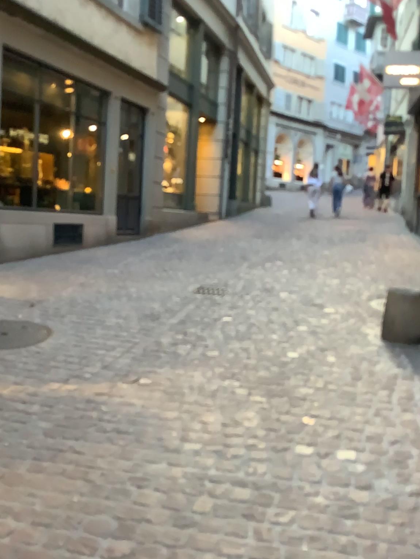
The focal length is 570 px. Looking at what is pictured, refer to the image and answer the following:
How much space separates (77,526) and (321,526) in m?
0.87

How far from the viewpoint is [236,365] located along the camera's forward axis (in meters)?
3.80

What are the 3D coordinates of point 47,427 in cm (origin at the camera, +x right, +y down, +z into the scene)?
(-80, 73, 289)

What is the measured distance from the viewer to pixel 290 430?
9.37 ft

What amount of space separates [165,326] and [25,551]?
2737 millimetres

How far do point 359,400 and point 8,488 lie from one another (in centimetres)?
185

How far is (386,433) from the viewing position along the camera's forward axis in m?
2.82

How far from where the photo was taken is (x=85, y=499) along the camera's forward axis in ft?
7.48

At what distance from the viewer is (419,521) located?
84.1 inches

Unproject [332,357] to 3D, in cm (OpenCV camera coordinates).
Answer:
(84, 53, 394)

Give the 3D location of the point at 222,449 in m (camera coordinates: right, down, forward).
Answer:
(0.06, 0.78, 2.67)

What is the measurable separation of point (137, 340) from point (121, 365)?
0.53 metres

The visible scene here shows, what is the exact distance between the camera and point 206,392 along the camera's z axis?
336 cm

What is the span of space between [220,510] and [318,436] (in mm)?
773

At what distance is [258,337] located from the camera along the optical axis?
14.4ft

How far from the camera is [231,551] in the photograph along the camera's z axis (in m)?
1.98

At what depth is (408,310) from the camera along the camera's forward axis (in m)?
4.31
